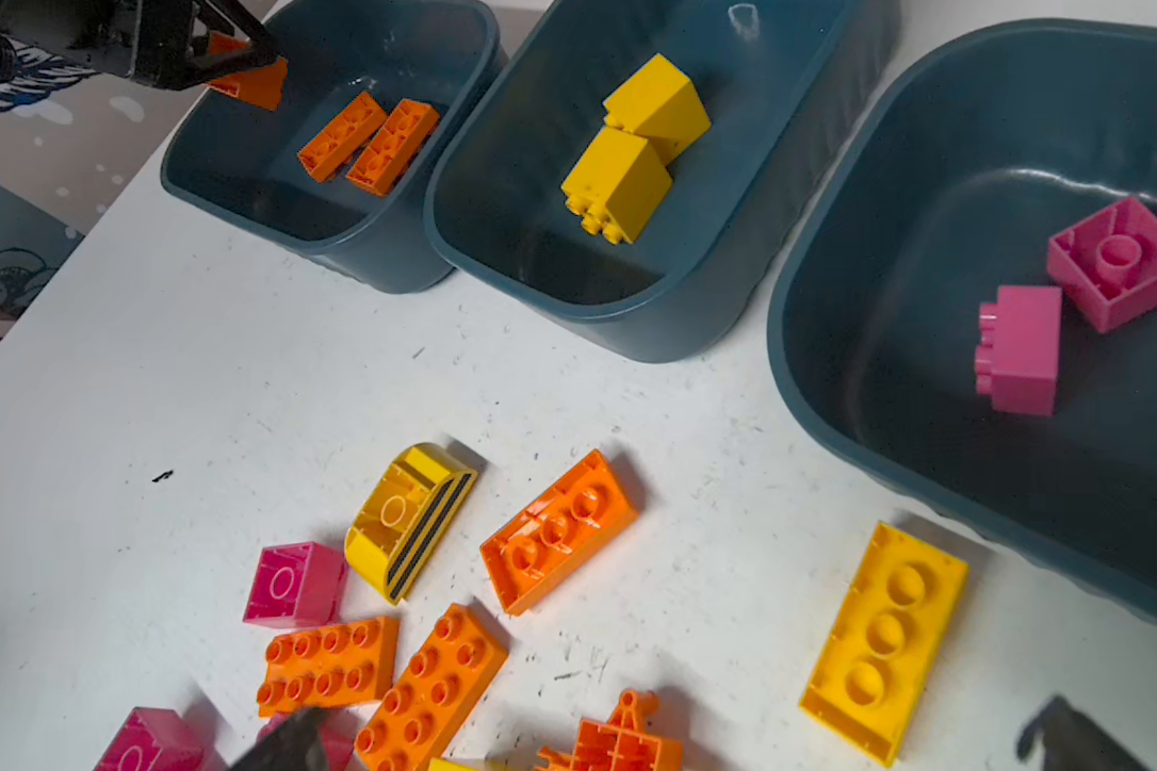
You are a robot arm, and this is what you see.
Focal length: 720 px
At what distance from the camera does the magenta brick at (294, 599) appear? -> 32.2 cm
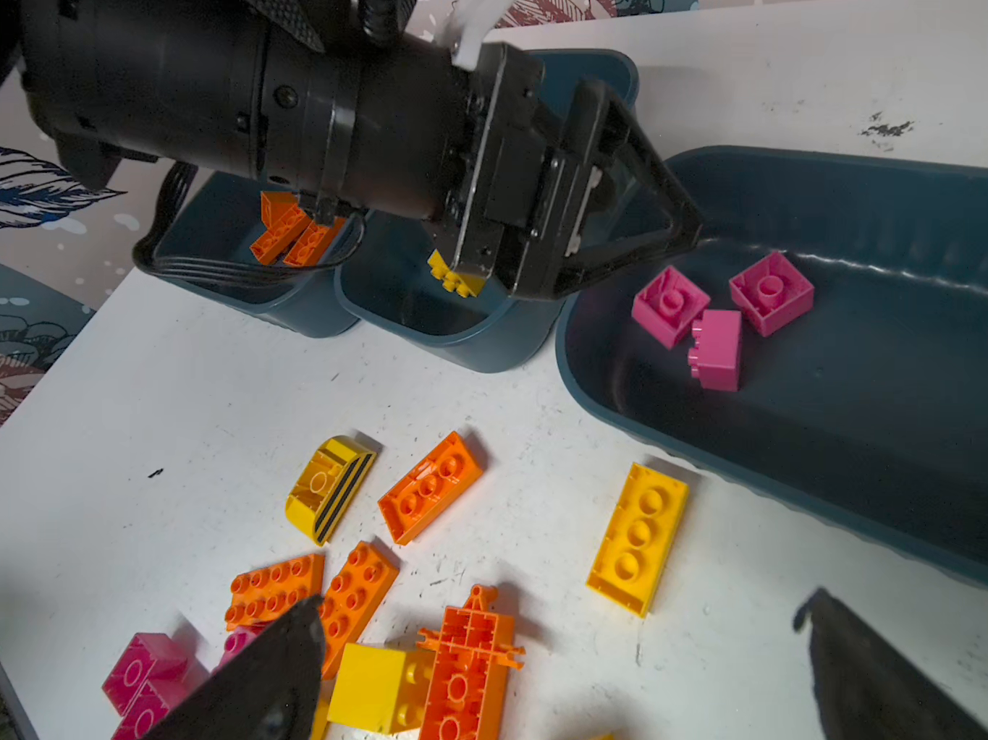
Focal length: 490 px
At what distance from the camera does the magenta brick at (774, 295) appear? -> 26.7 cm
